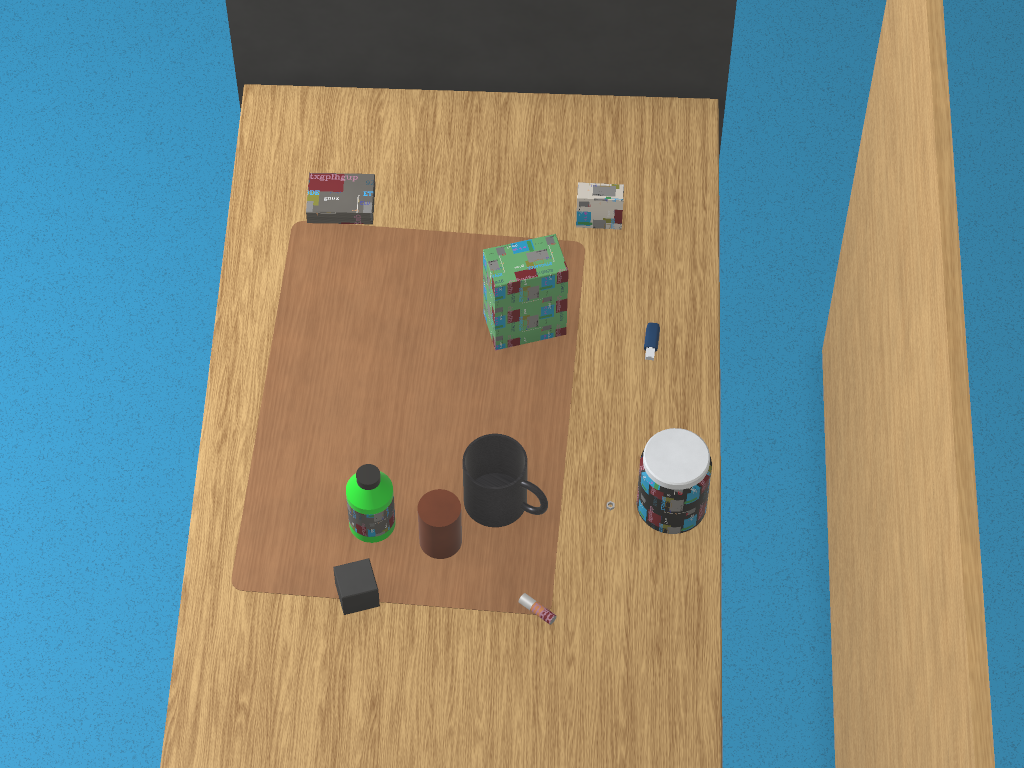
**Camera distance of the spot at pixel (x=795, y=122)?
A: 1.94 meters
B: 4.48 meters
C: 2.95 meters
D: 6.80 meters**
B

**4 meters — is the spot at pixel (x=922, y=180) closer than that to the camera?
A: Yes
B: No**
A

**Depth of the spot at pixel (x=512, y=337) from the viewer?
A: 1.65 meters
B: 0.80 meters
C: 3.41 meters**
C

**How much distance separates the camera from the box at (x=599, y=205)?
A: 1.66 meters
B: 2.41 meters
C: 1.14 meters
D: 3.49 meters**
D

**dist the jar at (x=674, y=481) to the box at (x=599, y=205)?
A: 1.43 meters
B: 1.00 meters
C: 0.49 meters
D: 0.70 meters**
C

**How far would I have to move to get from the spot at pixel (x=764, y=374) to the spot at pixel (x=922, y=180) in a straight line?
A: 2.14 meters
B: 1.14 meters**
B

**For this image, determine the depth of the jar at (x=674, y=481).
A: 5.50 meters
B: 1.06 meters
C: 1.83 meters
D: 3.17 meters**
D

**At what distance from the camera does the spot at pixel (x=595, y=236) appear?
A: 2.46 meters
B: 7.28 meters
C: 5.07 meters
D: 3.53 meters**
D

